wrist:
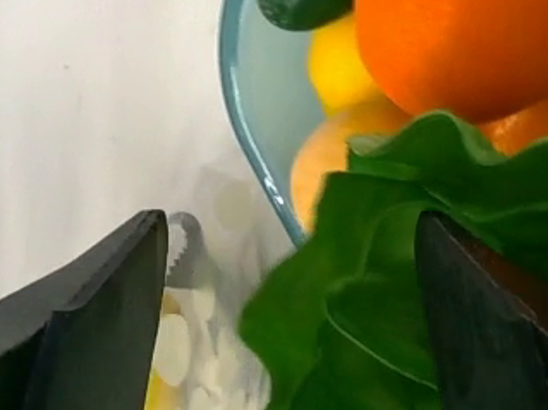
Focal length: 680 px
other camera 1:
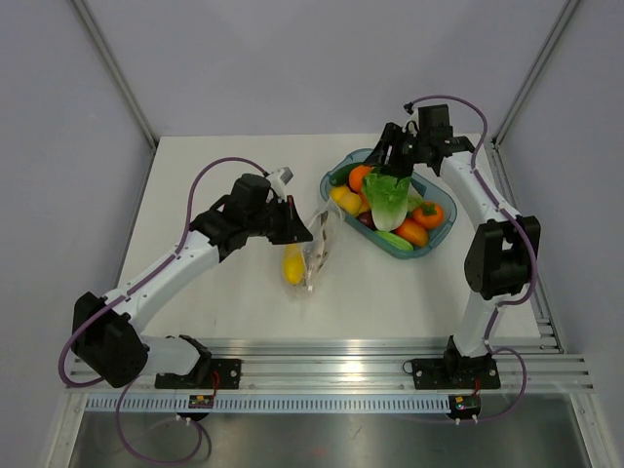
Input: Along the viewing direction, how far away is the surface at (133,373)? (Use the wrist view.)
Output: around 4.7 inches
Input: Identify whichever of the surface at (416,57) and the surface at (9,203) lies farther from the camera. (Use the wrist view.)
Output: the surface at (9,203)
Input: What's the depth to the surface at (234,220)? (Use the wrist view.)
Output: around 17.2 inches
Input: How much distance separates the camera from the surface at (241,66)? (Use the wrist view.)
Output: around 12.0 inches
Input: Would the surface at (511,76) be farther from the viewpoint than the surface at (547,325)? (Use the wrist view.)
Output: yes
